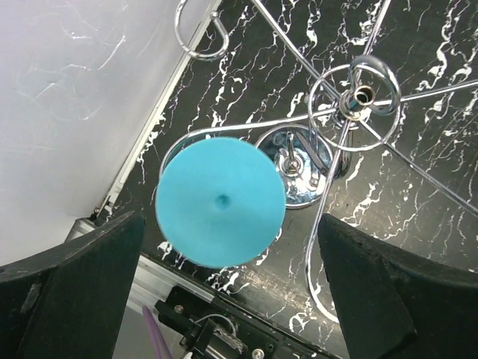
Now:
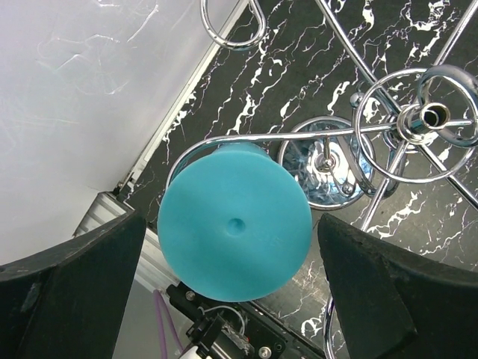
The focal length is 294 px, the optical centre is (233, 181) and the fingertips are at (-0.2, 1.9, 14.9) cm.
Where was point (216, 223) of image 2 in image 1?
[205, 201]
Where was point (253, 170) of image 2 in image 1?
[235, 155]
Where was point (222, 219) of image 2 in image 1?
[210, 197]
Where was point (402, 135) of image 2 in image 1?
[345, 115]
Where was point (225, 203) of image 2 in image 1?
[211, 182]
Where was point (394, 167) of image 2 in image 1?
[343, 140]
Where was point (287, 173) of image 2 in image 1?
[263, 156]
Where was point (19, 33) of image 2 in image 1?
[1, 65]
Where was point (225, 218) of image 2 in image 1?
[213, 195]
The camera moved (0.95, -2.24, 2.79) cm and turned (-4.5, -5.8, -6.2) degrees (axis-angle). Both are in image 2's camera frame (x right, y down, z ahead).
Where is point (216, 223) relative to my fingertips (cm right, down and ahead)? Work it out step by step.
In image 1: (205, 201)
Lens distortion: small
Corrected for the turn = (205, 201) rotated by (4.5, 5.8, 6.2) degrees = (234, 176)
Disparity in y = 176 - 223 = -47 px
Pixels from centre = 176 - 181 = -5 px
Depth = (focal length * move down - pixels from centre * move ahead) / disparity = (294 * (-2.24) - (-5) * 2.79) / (-47) = (-658.56 - (-13.95)) / (-47) = -644.61 / (-47) = 13.7 cm
Right of the camera = (x - centre x) * depth / focal length = (216 - 233) * 13.7 / 294 = -0.8 cm
Down from the camera = (y - centre y) * depth / focal length = (223 - 181) * 13.7 / 294 = 2.0 cm
From the fingertips = (right, down, depth) - fingertips = (-0.8, 2.0, 13.7) - (-0.2, 1.9, 14.9) = (-0.6, 0.1, -1.2) cm
Between the fingers? yes
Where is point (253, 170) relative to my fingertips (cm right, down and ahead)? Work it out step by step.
In image 1: (235, 155)
Lens distortion: small
Corrected for the turn = (235, 155) rotated by (4.5, 5.8, 6.2) degrees = (269, 133)
Disparity in y = 133 - 170 = -37 px
Pixels from centre = 133 - 181 = -48 px
Depth = (focal length * move down - pixels from centre * move ahead) / disparity = (294 * (-2.24) - (-48) * 2.79) / (-37) = (-658.56 - (-133.92)) / (-37) = -524.64 / (-37) = 14.2 cm
Right of the camera = (x - centre x) * depth / focal length = (253 - 233) * 14.2 / 294 = 1.0 cm
Down from the camera = (y - centre y) * depth / focal length = (170 - 181) * 14.2 / 294 = -0.5 cm
From the fingertips = (right, down, depth) - fingertips = (1.0, -0.5, 14.2) - (-0.2, 1.9, 14.9) = (1.2, -2.4, -0.7) cm
Between the fingers? no
